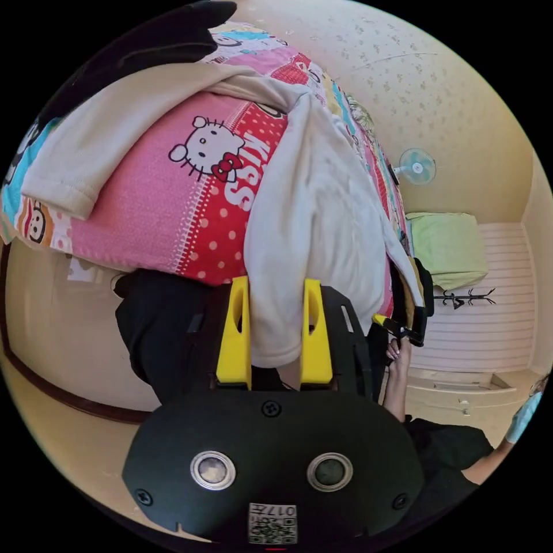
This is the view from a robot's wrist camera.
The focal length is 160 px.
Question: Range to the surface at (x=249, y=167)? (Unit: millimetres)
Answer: 146 mm

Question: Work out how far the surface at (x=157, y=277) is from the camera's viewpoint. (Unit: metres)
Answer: 0.130 m

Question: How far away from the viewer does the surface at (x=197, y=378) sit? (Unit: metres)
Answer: 0.059 m

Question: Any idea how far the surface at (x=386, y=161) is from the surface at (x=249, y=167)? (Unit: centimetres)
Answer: 170.1 cm

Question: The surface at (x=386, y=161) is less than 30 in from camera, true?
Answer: no

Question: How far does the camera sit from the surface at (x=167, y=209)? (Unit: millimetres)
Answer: 106 mm

